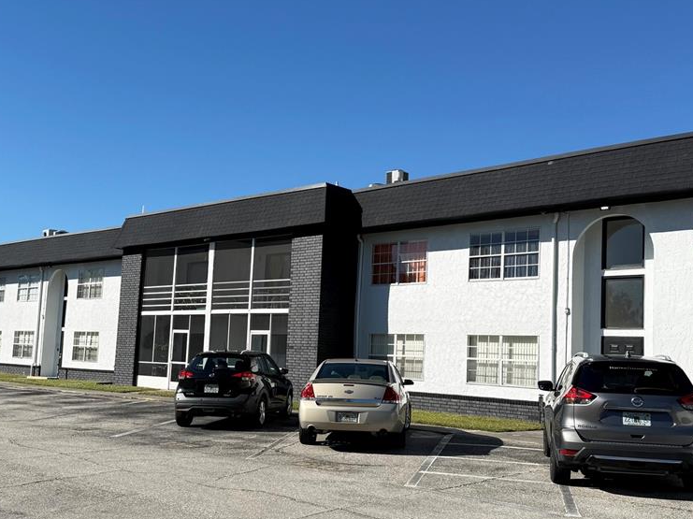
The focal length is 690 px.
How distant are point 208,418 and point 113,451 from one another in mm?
5945

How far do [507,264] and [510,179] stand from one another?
237 centimetres

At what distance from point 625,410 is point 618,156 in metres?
10.4

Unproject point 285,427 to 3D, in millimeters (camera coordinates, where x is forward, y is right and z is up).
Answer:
(15457, -1370, -3795)

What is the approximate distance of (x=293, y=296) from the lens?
22.6 m

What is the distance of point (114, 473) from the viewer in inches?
366

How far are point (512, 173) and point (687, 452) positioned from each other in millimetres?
11772

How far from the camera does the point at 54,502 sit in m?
7.44

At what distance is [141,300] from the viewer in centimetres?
2818

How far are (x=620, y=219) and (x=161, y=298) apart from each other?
17591 mm

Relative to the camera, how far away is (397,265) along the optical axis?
22.1 meters

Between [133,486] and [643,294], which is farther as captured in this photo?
[643,294]

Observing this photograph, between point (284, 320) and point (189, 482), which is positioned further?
point (284, 320)

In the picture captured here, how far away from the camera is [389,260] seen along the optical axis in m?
22.4

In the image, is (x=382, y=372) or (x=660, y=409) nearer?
(x=660, y=409)

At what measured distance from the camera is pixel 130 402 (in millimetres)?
20798

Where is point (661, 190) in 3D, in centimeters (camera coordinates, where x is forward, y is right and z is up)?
(1661, 741, 161)

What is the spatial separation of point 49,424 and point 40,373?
2108cm

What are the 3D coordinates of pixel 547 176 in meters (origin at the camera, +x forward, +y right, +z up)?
(18.55, 5.29, 2.18)

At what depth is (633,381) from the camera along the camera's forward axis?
29.0 ft

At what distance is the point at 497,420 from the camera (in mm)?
18238

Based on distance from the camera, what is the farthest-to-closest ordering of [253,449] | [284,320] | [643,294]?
1. [284,320]
2. [643,294]
3. [253,449]

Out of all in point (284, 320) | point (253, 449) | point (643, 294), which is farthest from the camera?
point (284, 320)
